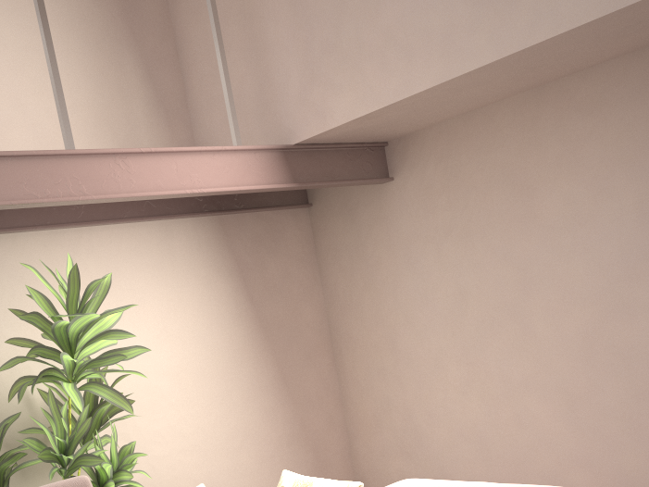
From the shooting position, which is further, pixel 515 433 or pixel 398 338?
pixel 398 338

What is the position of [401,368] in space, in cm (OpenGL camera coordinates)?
(45, -73, -490)

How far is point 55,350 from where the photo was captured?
3429 millimetres

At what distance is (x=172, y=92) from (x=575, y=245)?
238cm

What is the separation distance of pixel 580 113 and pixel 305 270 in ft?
6.37

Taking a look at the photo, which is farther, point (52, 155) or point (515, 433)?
point (515, 433)

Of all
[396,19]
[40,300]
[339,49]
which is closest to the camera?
[40,300]

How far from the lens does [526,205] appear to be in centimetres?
422

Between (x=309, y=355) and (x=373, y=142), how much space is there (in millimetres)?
1330

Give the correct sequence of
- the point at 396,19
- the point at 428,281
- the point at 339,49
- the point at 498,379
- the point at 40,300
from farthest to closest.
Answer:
1. the point at 428,281
2. the point at 498,379
3. the point at 339,49
4. the point at 396,19
5. the point at 40,300

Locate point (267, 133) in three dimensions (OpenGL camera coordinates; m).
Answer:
(-0.30, 0.54, -4.54)

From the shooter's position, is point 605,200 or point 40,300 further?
point 605,200

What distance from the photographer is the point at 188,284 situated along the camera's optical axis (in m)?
4.69

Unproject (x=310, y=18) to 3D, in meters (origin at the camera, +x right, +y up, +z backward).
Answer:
(-0.07, 1.02, -4.23)

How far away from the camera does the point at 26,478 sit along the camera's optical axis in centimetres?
387

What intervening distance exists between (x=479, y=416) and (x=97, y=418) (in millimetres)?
2035

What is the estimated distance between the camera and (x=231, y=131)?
4.20m

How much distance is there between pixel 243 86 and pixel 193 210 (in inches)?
27.7

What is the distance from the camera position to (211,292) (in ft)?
15.7

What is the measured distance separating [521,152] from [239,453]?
2.21m

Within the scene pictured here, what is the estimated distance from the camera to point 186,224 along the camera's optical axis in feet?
15.6

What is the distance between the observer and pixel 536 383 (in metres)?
4.22

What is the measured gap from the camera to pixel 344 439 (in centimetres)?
526
